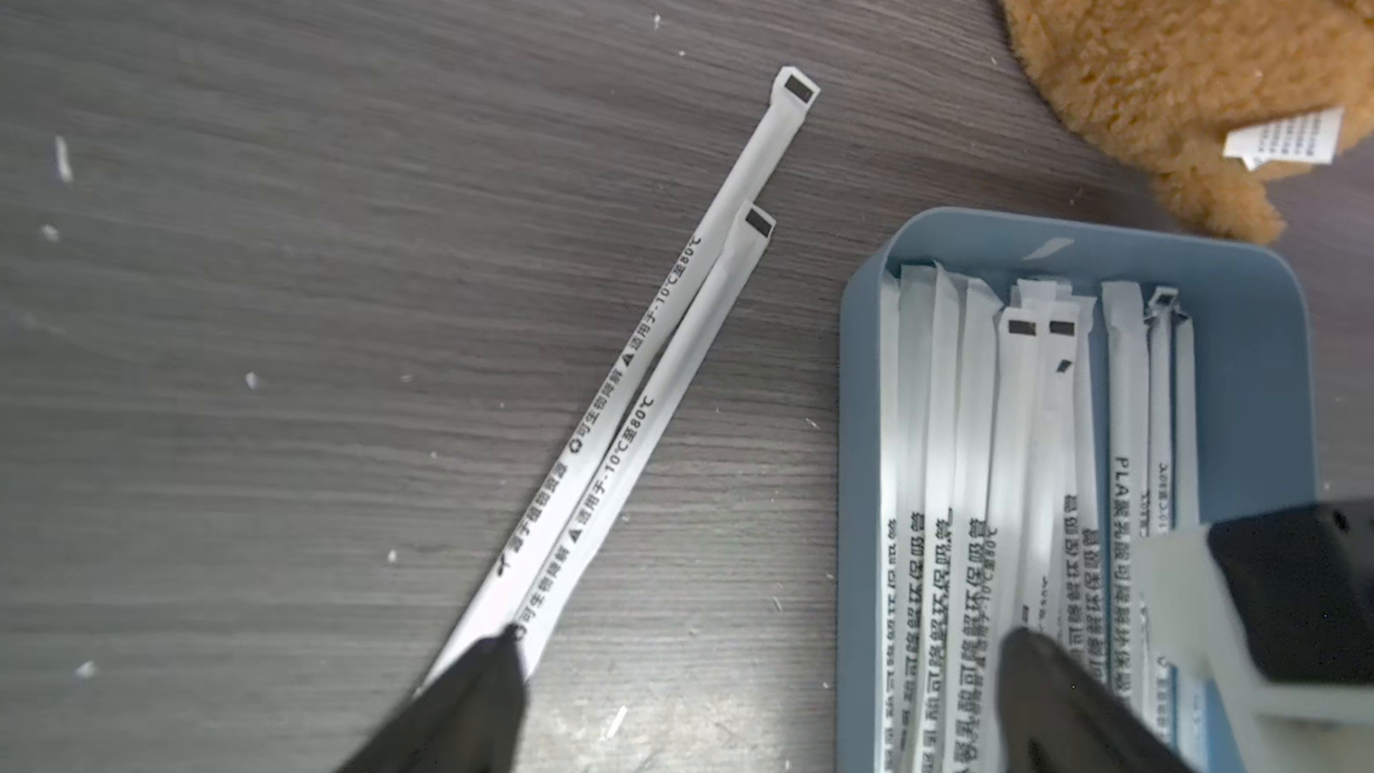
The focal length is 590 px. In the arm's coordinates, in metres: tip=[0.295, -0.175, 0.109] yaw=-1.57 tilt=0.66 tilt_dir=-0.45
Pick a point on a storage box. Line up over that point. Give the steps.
Storage box: at (1247, 382)
Going straight down, the gripper lands at: (652, 549)
Offset right in the image ≈ 0.232 m
Offset up in the image ≈ 0.050 m
Image right, in the arm's axes = (cos(yaw), sin(yaw)) = (cos(-1.57), sin(-1.57)) = (0.001, -1.000)
Image up, in the arm's axes = (-sin(yaw), cos(yaw)) = (1.000, 0.001)
Move = offset right · image right + offset up · image up = 0.232 · (0.001, -1.000) + 0.050 · (1.000, 0.001) = (0.050, -0.232) m
New position = tip + move = (0.295, -0.175) + (0.050, -0.232) = (0.345, -0.407) m
Distance to move = √(0.050² + (-0.232)²) = 0.237 m
Lined up to begin with (within 0.02 m)? 0.237 ≥ 0.02, so no
